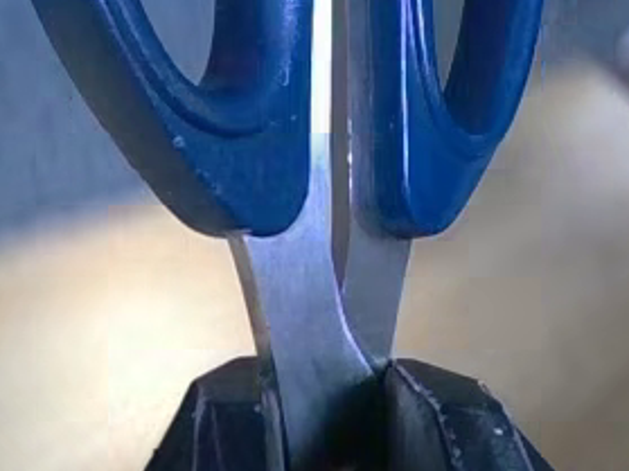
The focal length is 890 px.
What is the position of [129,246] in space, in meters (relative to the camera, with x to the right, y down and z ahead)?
(-0.078, 0.005, 0.371)

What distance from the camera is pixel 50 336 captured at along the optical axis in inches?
12.61

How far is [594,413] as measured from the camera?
40.6cm

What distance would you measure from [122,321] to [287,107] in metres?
0.260

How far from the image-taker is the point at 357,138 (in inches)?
3.98

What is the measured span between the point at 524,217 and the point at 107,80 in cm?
45.7

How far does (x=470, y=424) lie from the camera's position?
84 mm

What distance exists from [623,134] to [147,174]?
61.6cm

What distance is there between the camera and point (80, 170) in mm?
363

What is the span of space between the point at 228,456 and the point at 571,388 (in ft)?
1.192

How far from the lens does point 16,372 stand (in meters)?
0.303

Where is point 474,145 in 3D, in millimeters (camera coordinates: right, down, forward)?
(19, -11, 111)

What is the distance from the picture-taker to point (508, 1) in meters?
0.120

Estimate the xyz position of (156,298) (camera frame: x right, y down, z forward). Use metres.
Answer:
(-0.064, 0.026, 0.353)

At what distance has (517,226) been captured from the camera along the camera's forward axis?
0.503 m

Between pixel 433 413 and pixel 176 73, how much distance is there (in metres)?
0.040

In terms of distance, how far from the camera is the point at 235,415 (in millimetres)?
83
